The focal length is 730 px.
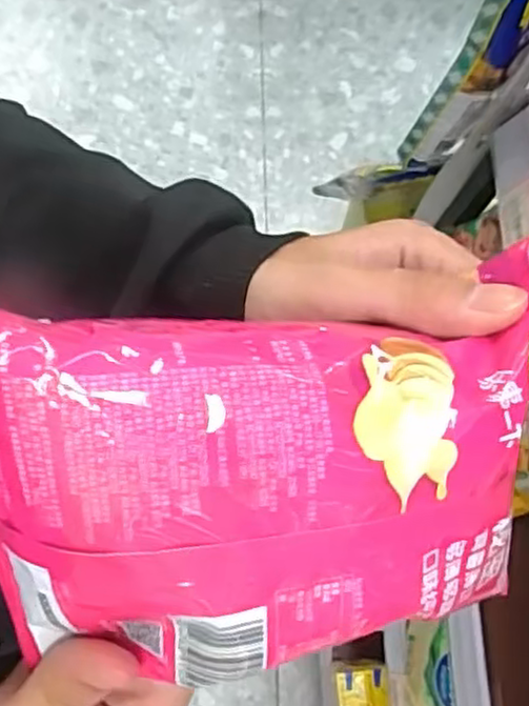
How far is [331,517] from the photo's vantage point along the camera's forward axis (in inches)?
7.63

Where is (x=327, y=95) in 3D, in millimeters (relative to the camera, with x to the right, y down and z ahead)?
(133, -552, 1644)

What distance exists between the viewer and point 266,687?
1222 millimetres

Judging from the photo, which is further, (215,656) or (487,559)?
(487,559)

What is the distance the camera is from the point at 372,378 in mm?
201

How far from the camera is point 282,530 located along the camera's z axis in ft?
0.627

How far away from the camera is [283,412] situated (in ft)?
0.620

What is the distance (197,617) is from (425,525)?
6.8cm

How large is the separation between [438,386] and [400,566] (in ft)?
0.171

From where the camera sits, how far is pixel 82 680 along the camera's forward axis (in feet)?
0.687

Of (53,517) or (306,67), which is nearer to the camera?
(53,517)

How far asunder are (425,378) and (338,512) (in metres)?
0.044

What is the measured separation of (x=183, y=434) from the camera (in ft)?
0.597

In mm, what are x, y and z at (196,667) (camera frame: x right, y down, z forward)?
(-20, 91, 205)

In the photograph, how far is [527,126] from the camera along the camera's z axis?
54.0cm

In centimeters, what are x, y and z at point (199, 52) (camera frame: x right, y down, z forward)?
(-14.8, -66.0, 167.1)

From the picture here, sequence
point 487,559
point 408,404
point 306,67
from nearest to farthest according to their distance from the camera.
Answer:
1. point 408,404
2. point 487,559
3. point 306,67

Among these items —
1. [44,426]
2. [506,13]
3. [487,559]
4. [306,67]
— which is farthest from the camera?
[306,67]

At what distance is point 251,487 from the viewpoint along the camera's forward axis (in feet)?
0.612

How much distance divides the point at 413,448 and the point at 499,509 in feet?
0.149

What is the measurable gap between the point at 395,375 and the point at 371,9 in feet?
5.699

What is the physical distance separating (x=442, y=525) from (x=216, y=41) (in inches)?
64.54

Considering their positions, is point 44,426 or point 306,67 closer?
point 44,426
